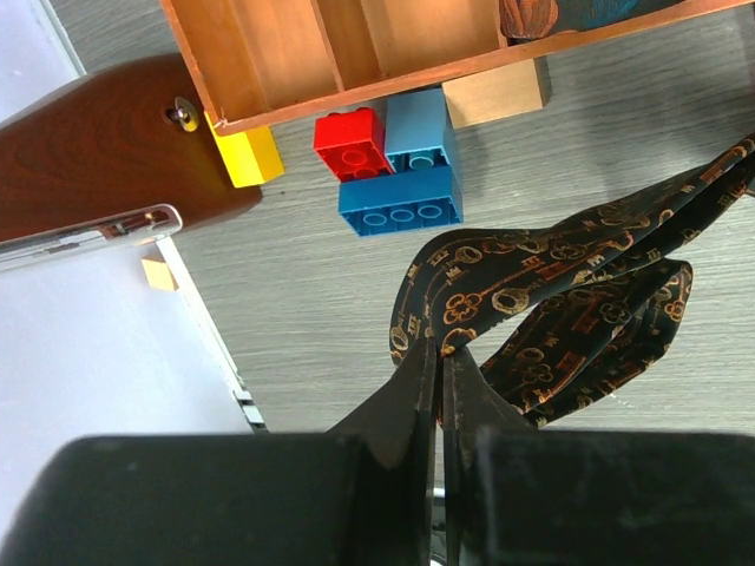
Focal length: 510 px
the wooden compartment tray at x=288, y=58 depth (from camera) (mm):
298
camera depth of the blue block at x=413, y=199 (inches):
10.6
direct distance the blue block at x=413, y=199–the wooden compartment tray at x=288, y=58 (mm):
120
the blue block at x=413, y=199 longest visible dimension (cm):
6.6
